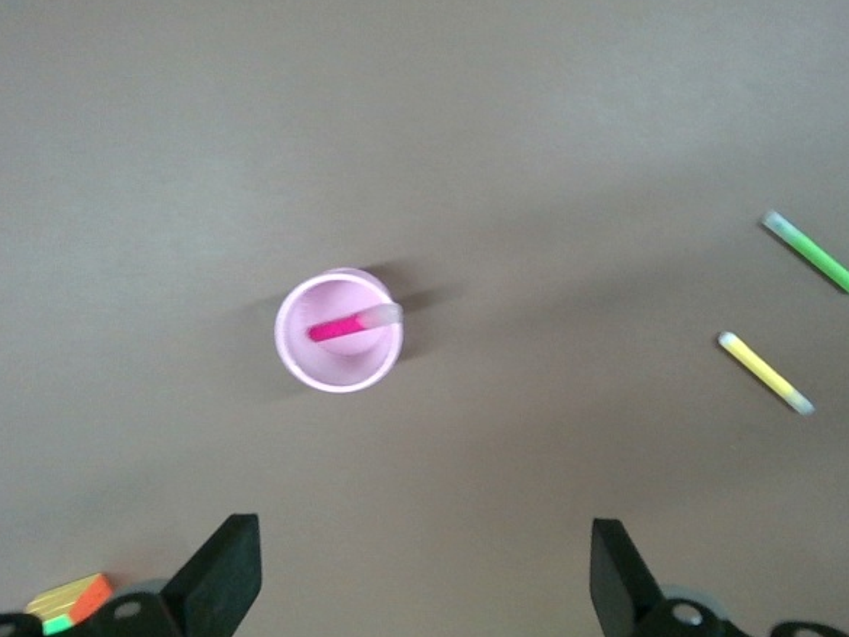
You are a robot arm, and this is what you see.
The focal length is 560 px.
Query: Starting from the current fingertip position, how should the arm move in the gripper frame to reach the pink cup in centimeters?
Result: left by 9, up by 1 and forward by 33
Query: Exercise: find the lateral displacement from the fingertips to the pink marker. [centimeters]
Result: left by 5
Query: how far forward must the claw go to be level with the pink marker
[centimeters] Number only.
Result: 26
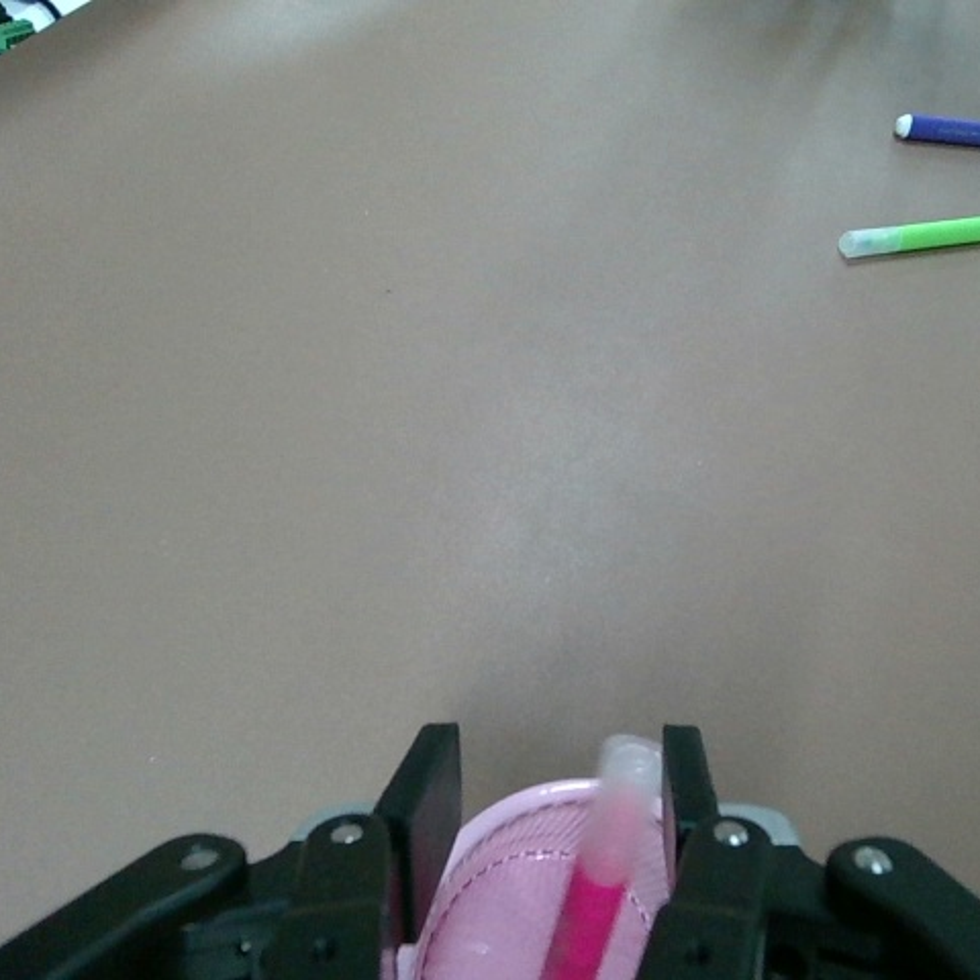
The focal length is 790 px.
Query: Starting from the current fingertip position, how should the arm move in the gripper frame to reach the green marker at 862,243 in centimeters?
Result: right by 16, up by 19 and forward by 33
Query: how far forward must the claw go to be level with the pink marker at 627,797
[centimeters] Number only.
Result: 3
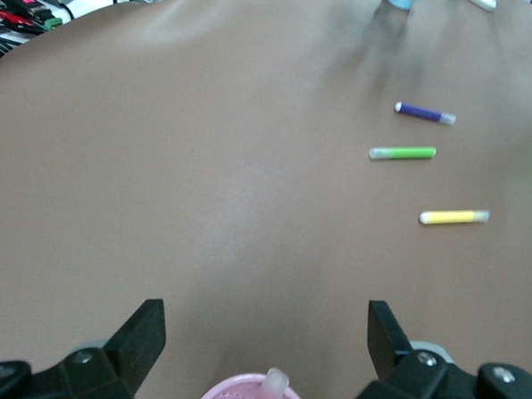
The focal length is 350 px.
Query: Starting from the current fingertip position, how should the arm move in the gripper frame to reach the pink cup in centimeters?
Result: left by 2, down by 8 and forward by 7
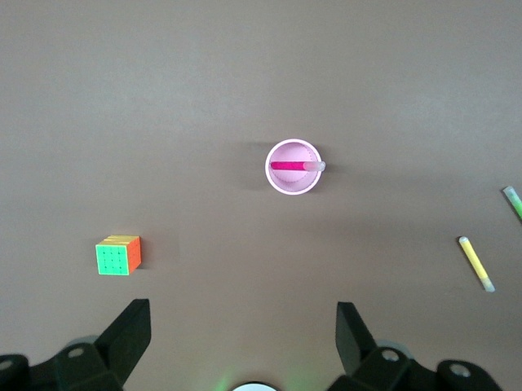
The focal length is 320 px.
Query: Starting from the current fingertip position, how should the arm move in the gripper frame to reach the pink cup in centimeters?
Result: right by 8, up by 5 and forward by 39
